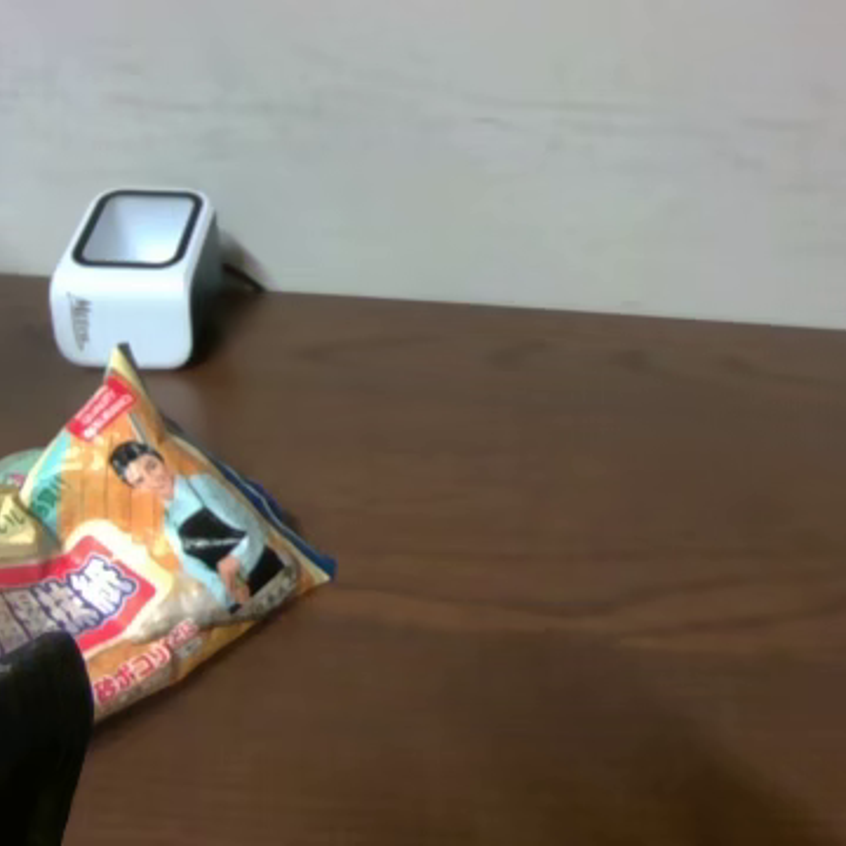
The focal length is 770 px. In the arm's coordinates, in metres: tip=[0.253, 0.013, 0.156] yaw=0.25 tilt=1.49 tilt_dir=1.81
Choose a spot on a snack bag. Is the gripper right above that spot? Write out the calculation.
Snack bag: at (137, 553)
Going straight down, the gripper lands: below the image
Gap right in the image ≈ -0.117 m
Gap up in the image ≈ 0.155 m
Image right, in the arm's axes = (cos(yaw), sin(yaw)) = (cos(0.25), sin(0.25)) = (0.969, 0.247)
Image up, in the arm's axes = (-sin(yaw), cos(yaw)) = (-0.247, 0.969)
Move = gap right · image right + gap up · image up = -0.117 · (0.969, 0.247) + 0.155 · (-0.247, 0.969) = (-0.152, 0.121) m
New position = tip + move = (0.253, 0.013) + (-0.152, 0.121) = (0.101, 0.134) m
Distance to move = √((-0.152)² + 0.121²) = 0.194 m
Lined up (within 0.02 m)? 0.194 ≥ 0.02, so no
